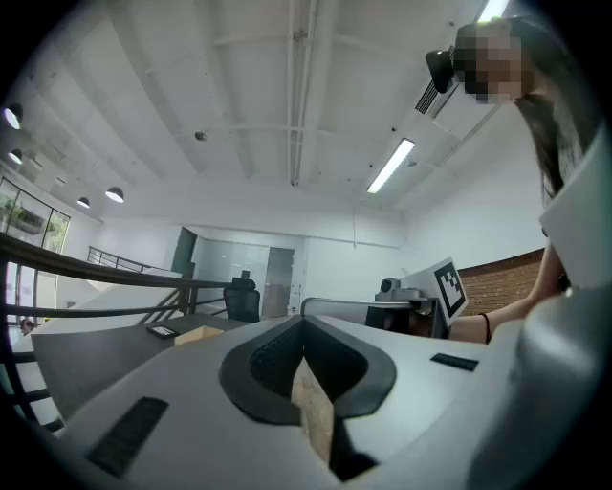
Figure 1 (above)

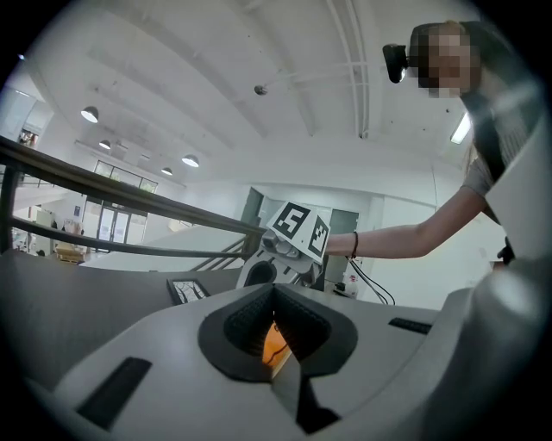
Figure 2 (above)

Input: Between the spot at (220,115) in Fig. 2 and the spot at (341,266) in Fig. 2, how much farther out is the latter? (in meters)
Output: Close to 1.02 m.
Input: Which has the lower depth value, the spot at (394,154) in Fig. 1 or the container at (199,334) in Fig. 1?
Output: That's the container at (199,334) in Fig. 1.
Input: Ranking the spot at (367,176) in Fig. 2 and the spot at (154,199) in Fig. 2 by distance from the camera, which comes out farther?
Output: I think the spot at (367,176) in Fig. 2.
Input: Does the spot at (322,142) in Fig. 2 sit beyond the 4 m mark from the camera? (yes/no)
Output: no
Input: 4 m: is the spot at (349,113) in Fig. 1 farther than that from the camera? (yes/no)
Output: no
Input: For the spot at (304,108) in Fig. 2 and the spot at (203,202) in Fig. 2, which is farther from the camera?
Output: The spot at (203,202) in Fig. 2, I'd say.
